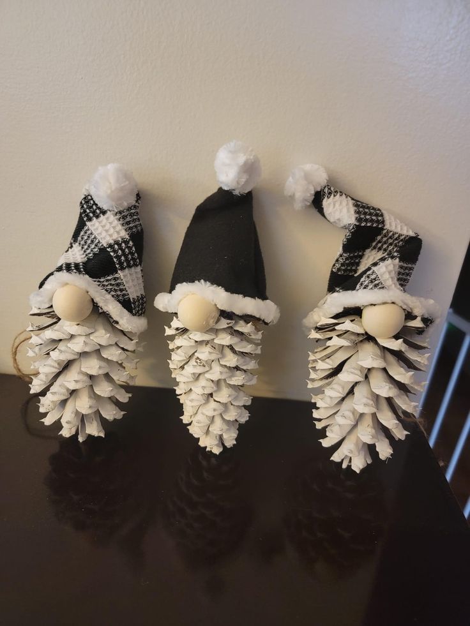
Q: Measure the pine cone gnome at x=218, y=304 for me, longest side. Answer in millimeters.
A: 191 mm
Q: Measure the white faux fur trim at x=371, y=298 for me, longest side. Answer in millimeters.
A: 77 mm
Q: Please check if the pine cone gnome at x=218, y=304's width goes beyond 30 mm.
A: yes
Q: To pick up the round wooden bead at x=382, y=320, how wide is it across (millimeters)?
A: 25 mm
